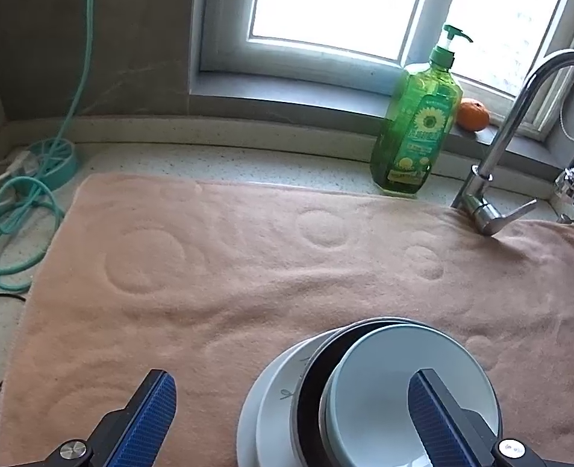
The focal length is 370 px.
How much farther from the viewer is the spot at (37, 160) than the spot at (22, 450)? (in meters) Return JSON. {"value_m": 0.243}
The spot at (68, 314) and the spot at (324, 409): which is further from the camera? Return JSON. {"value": "spot at (68, 314)"}
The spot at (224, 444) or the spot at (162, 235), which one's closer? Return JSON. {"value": "spot at (224, 444)"}
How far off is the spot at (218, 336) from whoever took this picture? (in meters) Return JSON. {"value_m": 0.325}
